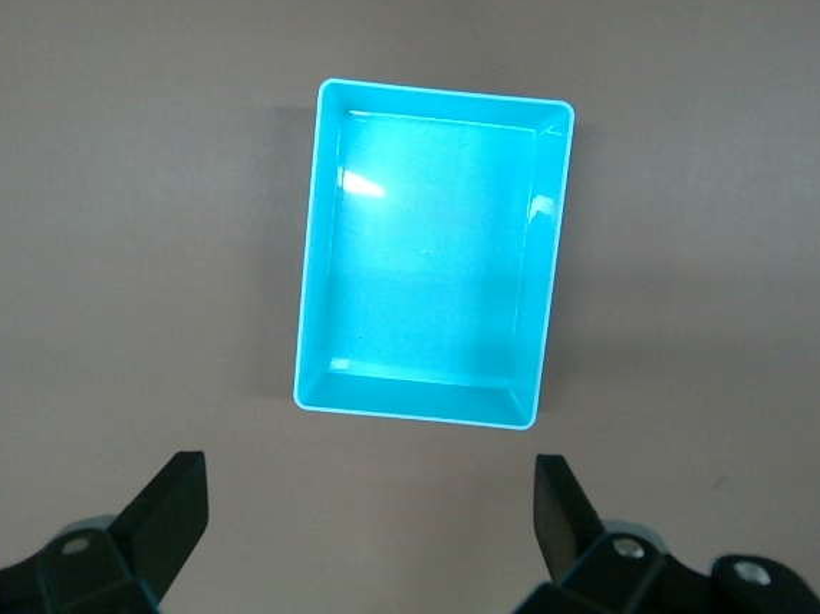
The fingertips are 48 cm off the table.
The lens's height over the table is 63 cm.
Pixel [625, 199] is 0 cm above the table.
